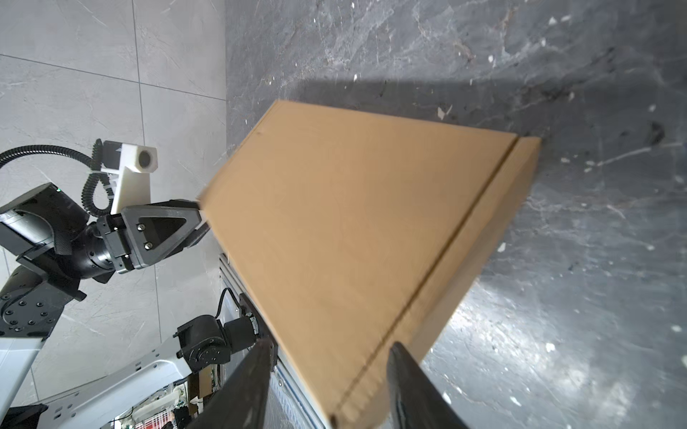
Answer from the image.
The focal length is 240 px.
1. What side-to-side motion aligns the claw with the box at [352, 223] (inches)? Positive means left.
-0.6
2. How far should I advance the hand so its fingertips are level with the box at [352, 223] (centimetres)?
9.0
